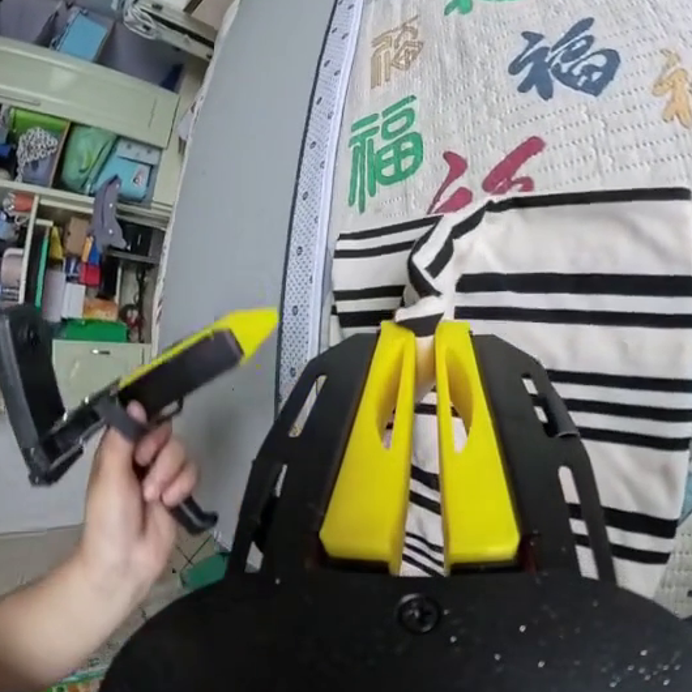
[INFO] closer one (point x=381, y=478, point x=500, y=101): Point x=381, y=478.
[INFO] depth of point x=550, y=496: 6.0 centimetres.
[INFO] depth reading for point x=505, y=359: 9.3 centimetres.
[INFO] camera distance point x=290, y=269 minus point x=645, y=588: 25.9 centimetres.
